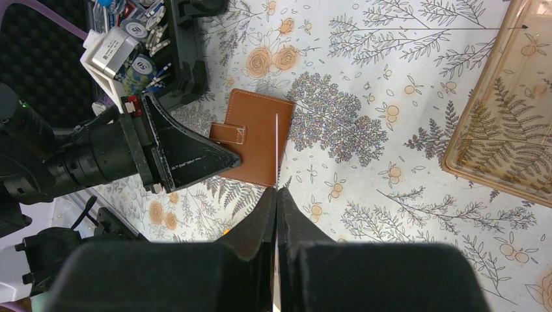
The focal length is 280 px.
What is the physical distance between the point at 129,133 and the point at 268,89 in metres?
0.169

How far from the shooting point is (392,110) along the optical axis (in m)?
0.274

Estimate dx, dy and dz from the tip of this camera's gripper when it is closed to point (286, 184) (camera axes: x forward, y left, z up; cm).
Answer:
(18.9, -1.0, -1.2)

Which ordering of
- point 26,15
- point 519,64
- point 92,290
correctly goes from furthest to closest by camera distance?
1. point 26,15
2. point 519,64
3. point 92,290

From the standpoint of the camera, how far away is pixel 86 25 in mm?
487

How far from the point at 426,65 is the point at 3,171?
36.4 centimetres

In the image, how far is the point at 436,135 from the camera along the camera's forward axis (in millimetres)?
253

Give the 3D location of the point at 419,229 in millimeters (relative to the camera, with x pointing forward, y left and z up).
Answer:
(261, -131, -65)

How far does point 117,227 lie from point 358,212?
0.451m

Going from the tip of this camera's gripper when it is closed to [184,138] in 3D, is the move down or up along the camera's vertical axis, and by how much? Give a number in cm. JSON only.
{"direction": "up", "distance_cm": 3.9}

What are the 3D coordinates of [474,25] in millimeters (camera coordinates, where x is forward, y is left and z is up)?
(239, -168, 115)

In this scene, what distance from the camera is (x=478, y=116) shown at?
0.237m

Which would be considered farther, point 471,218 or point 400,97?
point 400,97

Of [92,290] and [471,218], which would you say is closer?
[92,290]

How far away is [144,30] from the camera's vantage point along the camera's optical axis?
0.384 m

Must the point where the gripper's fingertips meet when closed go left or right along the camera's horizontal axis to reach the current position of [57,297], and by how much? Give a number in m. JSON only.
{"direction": "left", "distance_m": 0.023}

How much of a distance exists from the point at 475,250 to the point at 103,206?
620mm

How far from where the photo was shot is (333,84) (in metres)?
0.306

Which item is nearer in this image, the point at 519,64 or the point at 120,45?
the point at 519,64

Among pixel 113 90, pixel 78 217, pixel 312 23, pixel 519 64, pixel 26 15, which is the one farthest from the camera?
pixel 78 217

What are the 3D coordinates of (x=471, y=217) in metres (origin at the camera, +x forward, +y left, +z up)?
(0.240, -0.166, -0.050)

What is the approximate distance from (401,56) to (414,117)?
2.40 inches

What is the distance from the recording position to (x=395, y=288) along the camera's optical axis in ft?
0.099

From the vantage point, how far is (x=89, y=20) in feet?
1.569

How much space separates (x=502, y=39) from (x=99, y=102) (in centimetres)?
51.2

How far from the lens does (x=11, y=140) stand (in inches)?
7.86

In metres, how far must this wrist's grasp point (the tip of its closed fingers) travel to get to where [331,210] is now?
0.173
